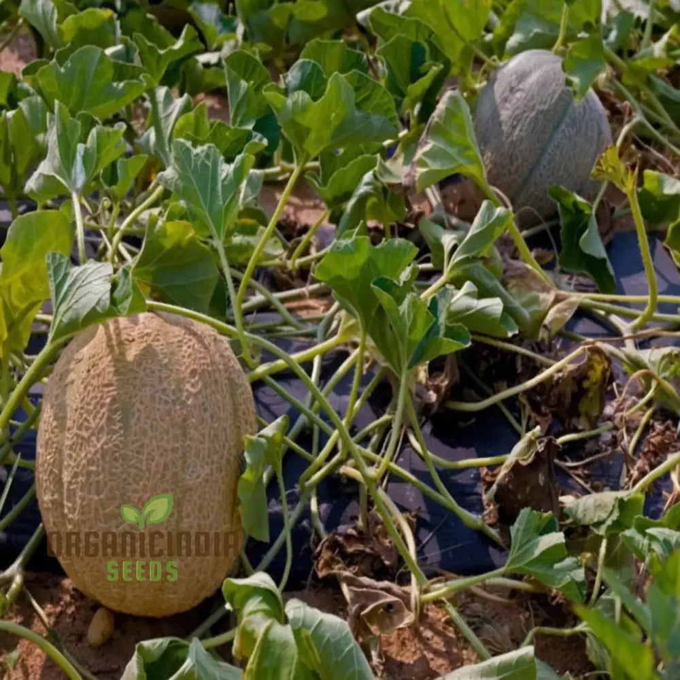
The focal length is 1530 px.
(1) Compared with the large green leaf seen at (x=329, y=116), is the green-gray melon seen at (x=538, y=134) closer to the camera? (yes/no)
Solution: no
(2) Estimate the camera's range to the cantaloupe melon seen at (x=141, y=455).
Solution: Looks like 1.022 m.
(3) Along the viewing direction, how far away is pixel (x=584, y=326)?
Solution: 1.384 m from the camera.
(4) Pixel (x=263, y=406) vs pixel (x=55, y=485): is the first one farther from the camera? (yes/no)
Solution: yes
(5) Guess how far pixel (x=76, y=381) is from the lens.
Solution: I'd estimate 1.044 m.
